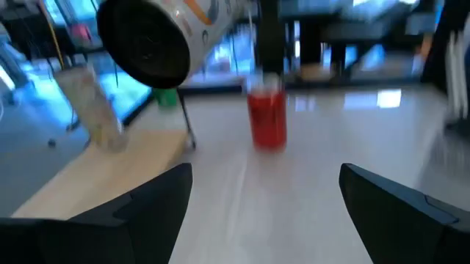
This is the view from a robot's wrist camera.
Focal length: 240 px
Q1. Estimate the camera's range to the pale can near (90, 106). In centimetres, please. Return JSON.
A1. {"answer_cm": 37.7}

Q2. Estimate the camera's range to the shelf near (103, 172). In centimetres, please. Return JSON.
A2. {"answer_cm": 38.6}

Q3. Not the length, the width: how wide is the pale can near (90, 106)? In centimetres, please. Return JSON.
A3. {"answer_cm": 5.2}

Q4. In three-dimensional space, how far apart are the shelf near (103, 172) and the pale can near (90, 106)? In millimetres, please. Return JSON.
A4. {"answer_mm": 108}

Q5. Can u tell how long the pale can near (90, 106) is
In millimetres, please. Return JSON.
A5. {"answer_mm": 152}

